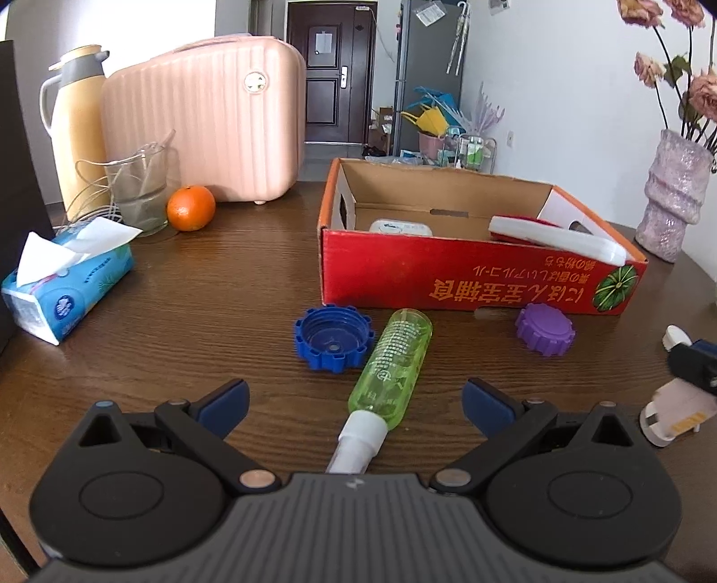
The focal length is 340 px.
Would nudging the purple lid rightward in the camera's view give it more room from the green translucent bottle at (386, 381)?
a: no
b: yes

b

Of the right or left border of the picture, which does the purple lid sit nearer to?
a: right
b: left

a

